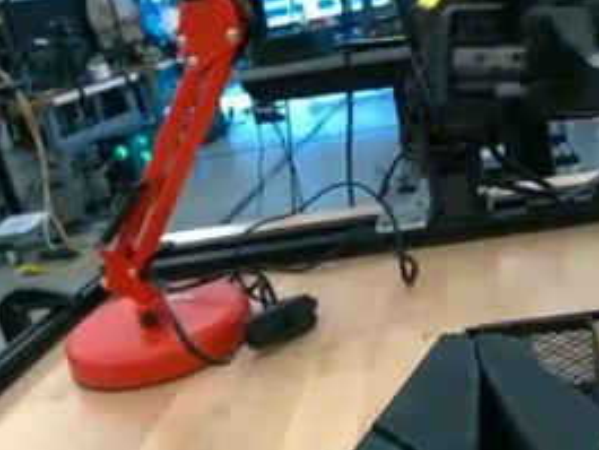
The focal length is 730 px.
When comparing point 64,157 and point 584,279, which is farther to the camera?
point 64,157

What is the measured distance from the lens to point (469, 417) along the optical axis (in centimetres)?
7.6

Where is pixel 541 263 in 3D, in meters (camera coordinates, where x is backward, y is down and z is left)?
(-0.588, 0.032, -0.202)

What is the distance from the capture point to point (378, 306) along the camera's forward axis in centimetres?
58.4

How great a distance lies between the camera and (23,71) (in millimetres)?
4163

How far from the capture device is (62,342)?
664mm

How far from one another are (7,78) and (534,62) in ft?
12.684

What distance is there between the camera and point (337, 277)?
0.664 meters

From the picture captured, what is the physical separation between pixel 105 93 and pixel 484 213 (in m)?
4.367

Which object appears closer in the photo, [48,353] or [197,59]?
[197,59]

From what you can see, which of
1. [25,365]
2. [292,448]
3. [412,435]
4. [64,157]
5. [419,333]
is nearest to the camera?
[412,435]

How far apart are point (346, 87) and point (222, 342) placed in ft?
2.593

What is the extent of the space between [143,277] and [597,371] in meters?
0.383

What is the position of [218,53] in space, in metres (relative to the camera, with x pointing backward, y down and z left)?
(-0.449, -0.103, 0.047)

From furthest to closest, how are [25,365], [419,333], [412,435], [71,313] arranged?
[71,313] → [25,365] → [419,333] → [412,435]

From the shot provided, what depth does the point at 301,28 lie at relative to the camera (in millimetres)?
1330

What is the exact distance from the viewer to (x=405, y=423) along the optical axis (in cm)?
7.4

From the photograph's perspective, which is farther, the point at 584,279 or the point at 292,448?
the point at 584,279

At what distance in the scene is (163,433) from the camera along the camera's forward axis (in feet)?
1.571

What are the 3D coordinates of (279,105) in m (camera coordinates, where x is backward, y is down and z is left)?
(-1.352, -0.217, 0.032)

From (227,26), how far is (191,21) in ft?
0.079

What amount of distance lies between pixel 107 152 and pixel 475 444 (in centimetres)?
482.4

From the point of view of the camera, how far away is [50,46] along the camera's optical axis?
4.353 metres
